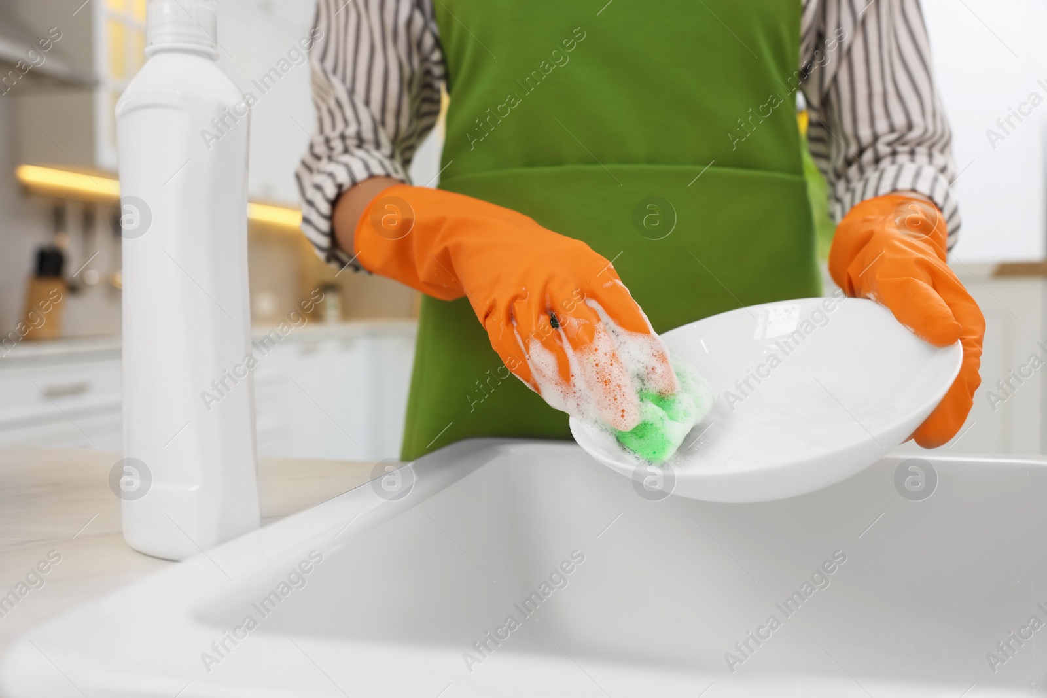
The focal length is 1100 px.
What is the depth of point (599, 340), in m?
0.613
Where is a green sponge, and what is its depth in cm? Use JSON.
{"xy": [668, 415], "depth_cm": 63.9}
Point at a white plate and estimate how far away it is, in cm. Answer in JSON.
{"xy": [790, 401], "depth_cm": 70.1}
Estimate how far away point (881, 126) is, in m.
0.880
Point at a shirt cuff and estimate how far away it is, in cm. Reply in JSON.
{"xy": [902, 183], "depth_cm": 83.3}
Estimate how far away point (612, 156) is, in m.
0.857
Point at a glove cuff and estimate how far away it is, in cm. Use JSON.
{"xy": [886, 230], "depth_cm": 76.9}
